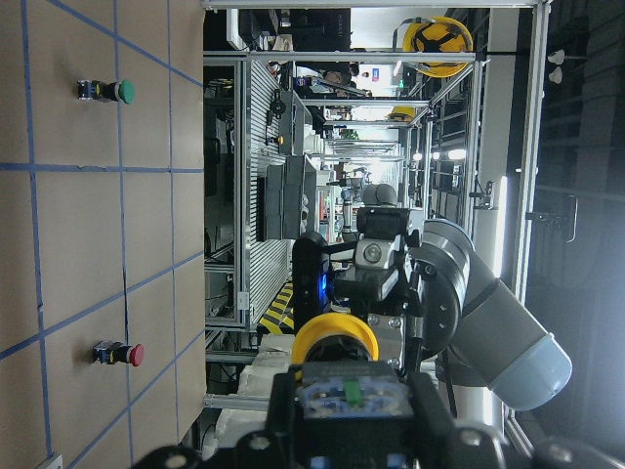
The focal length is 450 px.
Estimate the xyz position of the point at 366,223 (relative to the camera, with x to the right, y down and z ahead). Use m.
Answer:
(0.025, -0.006, 0.221)

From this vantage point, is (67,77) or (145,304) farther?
(145,304)

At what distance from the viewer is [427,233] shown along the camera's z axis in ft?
1.220

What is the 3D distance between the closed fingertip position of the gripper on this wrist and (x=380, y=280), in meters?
0.052

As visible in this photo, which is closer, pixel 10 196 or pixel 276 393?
pixel 276 393

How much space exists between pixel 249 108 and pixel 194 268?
87.7 centimetres

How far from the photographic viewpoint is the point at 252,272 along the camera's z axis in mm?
2076

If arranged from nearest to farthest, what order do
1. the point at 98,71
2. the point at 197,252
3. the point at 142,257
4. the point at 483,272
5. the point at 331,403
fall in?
the point at 331,403 < the point at 483,272 < the point at 98,71 < the point at 142,257 < the point at 197,252

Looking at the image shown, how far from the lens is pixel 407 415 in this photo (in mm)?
128

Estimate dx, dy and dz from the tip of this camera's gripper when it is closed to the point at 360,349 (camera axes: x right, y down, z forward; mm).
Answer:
(5, -13, 18)

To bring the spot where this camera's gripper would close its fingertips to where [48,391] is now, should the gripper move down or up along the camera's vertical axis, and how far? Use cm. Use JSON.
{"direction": "down", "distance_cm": 17.5}

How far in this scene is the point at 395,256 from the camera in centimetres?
21.5

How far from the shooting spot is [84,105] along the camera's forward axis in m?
0.740

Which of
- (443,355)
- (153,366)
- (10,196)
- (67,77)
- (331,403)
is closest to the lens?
(331,403)

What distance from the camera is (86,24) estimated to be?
2.408ft

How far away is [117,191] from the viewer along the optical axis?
85.2 centimetres

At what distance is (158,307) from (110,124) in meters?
0.439

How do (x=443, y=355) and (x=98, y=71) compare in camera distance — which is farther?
(x=98, y=71)

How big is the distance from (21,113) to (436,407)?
66.9 centimetres

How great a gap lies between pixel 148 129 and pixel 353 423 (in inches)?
37.90

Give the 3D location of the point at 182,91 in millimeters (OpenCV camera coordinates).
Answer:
(-335, -366, 1142)

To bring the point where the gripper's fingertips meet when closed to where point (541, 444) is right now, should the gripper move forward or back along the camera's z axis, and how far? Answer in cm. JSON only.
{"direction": "back", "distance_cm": 5.4}

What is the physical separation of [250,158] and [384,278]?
1819 millimetres

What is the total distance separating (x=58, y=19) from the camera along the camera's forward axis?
0.663 metres

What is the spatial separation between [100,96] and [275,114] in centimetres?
171.3

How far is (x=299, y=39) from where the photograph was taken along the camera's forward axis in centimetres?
234.6

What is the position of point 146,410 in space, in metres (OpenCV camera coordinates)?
(-0.377, 0.391, 1.015)
